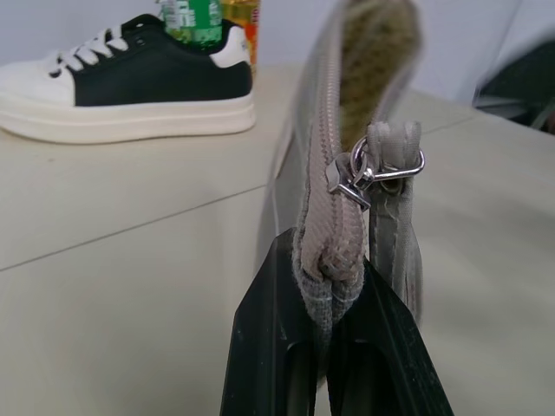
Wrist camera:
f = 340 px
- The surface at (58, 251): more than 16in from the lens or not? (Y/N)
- N.
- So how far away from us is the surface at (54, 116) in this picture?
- 12.0in or so.
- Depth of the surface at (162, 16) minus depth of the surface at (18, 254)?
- Estimated 4.8in.
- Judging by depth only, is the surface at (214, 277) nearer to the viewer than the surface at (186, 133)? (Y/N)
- Y.
